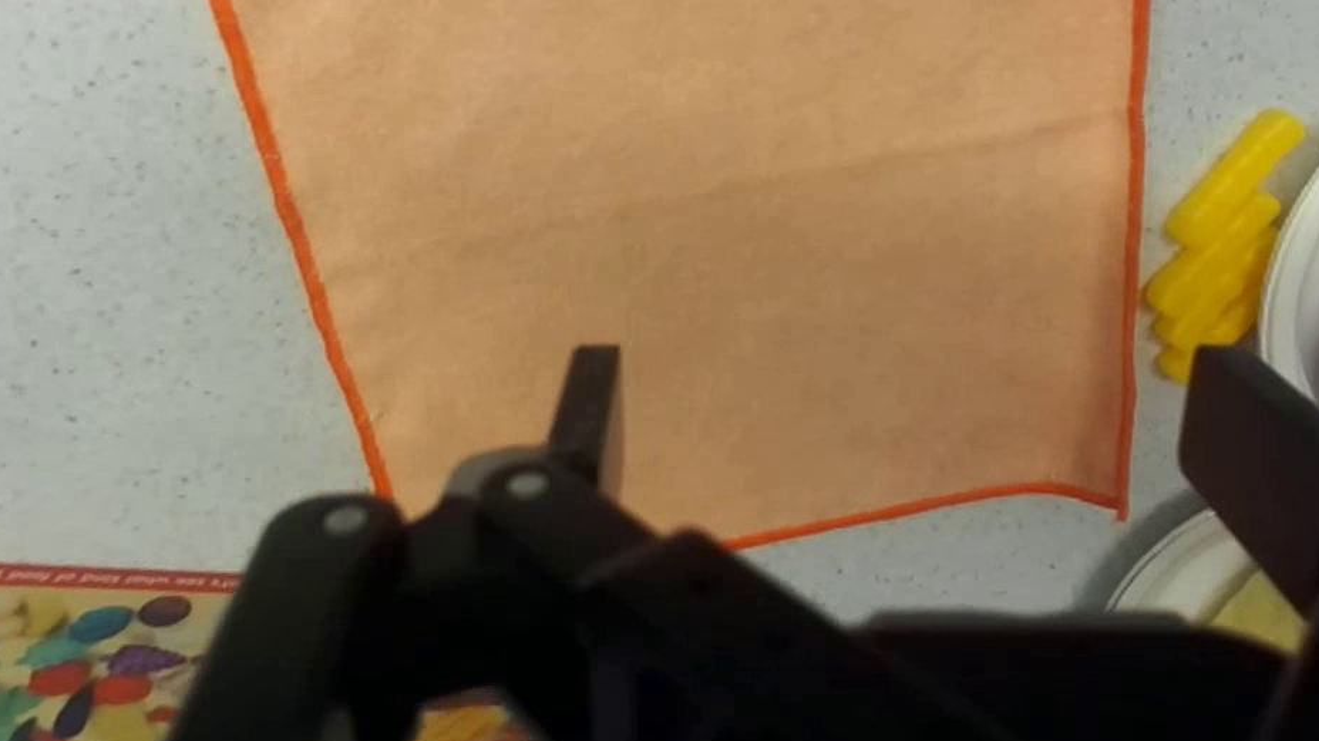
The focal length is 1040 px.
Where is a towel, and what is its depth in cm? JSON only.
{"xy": [703, 107], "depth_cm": 32.8}
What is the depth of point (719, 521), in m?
0.39
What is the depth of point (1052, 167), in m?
0.35
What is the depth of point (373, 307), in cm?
34.3
